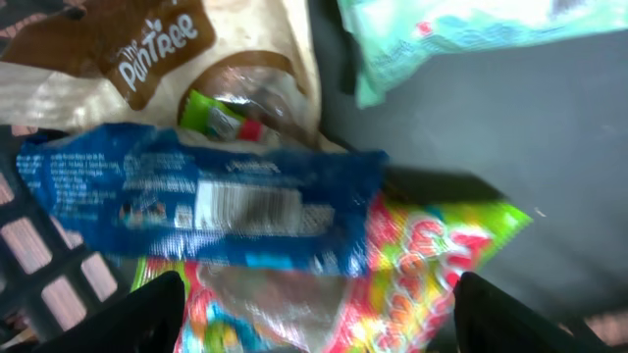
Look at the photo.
If a cloth were dragged sideways across the view toward the right, which would be the final one it met, the pale green packet at (x=404, y=29) or the blue packet at (x=160, y=196)?
[A] the pale green packet [B] the blue packet
[A]
Someone behind the camera has a finger on the pale green packet at (x=404, y=29). Should I tell them to slide it right or left to reach the blue packet at (x=160, y=196)?
[A] left [B] right
[A]
